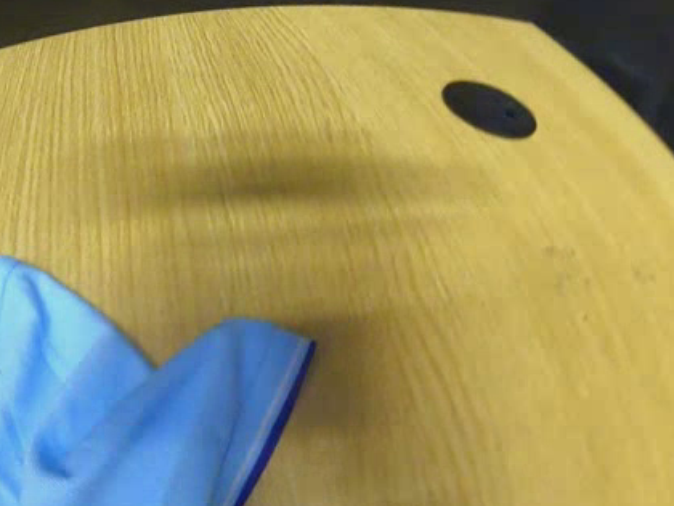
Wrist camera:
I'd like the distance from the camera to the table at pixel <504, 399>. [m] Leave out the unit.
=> 0.162
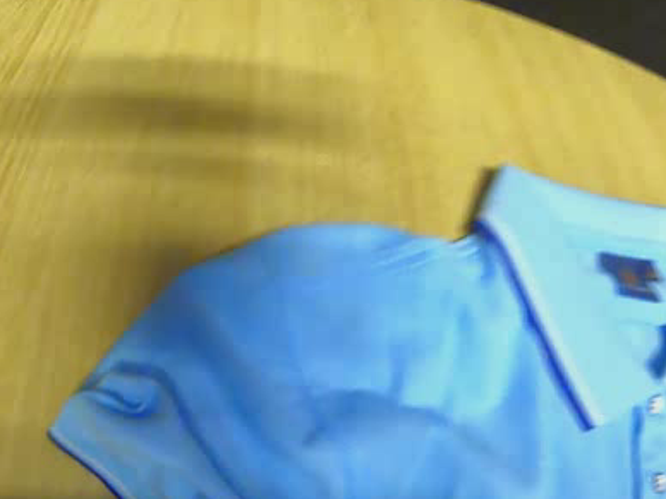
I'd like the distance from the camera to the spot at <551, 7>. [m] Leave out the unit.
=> 0.353
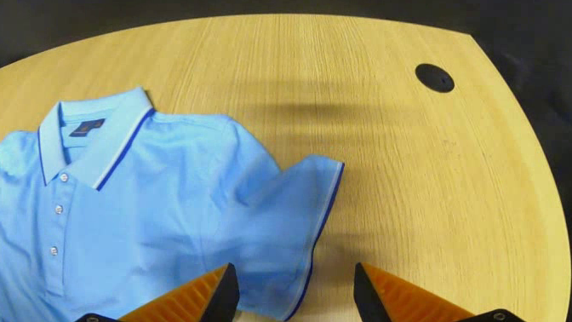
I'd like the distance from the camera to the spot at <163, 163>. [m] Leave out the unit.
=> 0.217
